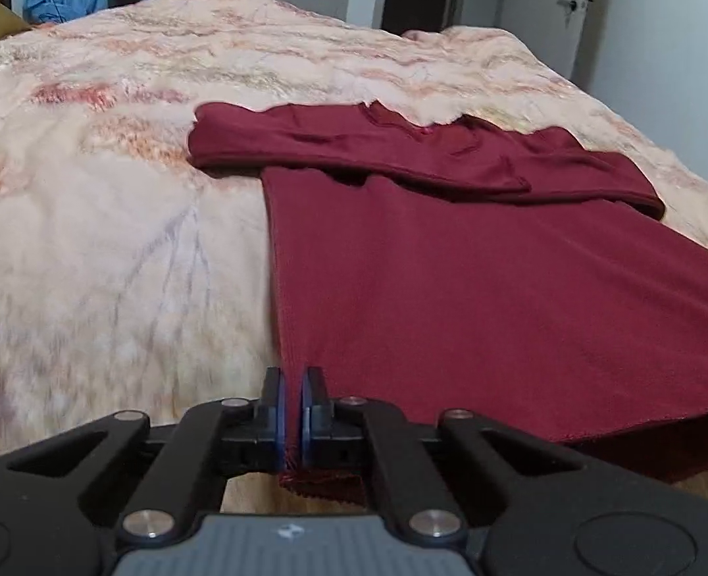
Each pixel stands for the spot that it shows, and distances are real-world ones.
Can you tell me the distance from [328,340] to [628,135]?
879 mm

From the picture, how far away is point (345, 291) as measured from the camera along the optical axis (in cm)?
27.4

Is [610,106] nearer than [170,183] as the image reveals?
No

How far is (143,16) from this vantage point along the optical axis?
3.892ft

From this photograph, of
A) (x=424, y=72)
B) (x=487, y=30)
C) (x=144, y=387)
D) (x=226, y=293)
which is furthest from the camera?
(x=487, y=30)

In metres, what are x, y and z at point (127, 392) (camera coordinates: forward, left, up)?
(0.227, 0.114, -0.054)

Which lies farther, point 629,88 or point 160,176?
point 629,88

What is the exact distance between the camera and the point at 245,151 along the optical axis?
41.0 cm

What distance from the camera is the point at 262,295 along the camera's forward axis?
0.922 feet

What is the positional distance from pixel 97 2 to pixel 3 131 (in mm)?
2256

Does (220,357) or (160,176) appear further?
(160,176)

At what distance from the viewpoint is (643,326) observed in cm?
28.2

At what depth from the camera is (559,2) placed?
6.815ft

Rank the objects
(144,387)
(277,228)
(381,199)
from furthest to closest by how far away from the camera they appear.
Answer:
(381,199) → (277,228) → (144,387)

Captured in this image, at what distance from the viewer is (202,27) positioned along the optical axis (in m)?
1.165

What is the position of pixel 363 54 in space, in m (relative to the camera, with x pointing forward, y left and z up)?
(1.063, -0.033, 0.545)

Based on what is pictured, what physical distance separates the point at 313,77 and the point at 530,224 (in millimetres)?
523

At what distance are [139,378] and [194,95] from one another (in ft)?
1.502

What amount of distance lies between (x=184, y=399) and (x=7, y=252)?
161 mm

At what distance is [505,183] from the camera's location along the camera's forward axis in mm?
453

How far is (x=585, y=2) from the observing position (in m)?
1.898

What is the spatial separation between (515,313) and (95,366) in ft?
0.768

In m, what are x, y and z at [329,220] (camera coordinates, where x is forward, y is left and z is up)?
(0.348, 0.017, 0.048)
